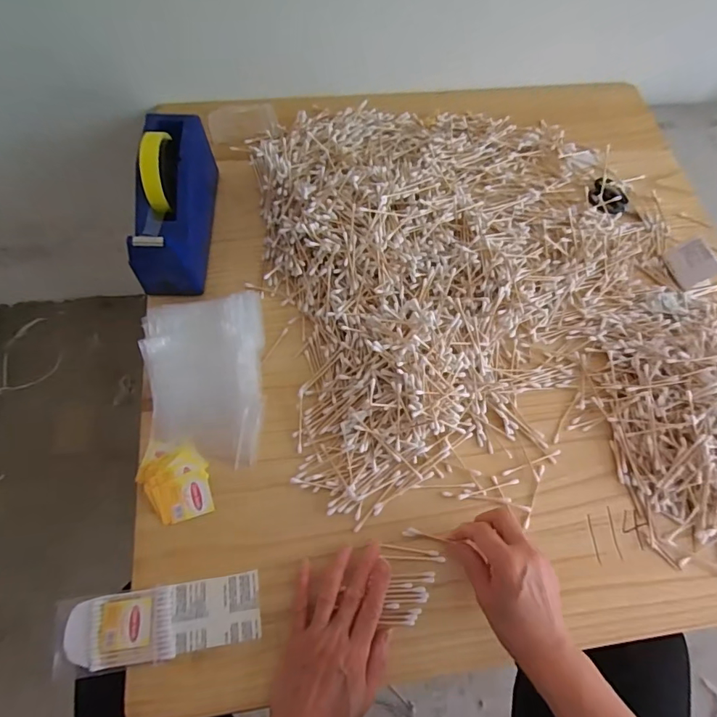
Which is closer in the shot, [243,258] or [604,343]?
[604,343]

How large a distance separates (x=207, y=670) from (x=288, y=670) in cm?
7.9

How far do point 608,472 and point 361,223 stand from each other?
0.397 metres

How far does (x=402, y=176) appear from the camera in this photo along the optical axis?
588 mm

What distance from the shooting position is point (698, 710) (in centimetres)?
81.0

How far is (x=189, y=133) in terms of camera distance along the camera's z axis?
532mm

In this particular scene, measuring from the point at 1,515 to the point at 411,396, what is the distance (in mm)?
885

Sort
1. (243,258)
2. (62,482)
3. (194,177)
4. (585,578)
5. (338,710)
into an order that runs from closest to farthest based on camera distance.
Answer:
(338,710), (585,578), (194,177), (243,258), (62,482)

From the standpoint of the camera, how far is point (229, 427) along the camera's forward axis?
48.6cm

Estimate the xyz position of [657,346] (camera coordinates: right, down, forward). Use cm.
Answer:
(34.7, -1.4, 53.1)

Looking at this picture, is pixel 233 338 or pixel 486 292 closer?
pixel 233 338

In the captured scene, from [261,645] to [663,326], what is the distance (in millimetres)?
561

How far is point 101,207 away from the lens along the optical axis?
1011mm

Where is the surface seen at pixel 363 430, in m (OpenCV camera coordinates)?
(0.005, 0.077, 0.485)

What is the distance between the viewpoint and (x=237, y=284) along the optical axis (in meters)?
0.584

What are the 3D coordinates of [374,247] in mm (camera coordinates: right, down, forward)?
(19, -131, 539)

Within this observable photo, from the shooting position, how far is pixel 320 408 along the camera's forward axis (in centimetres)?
50.9

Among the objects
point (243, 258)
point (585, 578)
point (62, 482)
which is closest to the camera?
point (585, 578)

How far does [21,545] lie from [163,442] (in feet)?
2.127

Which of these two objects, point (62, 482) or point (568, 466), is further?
point (62, 482)

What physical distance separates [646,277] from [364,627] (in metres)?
0.540

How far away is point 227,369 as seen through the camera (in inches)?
19.40

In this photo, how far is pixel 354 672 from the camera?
0.389 m
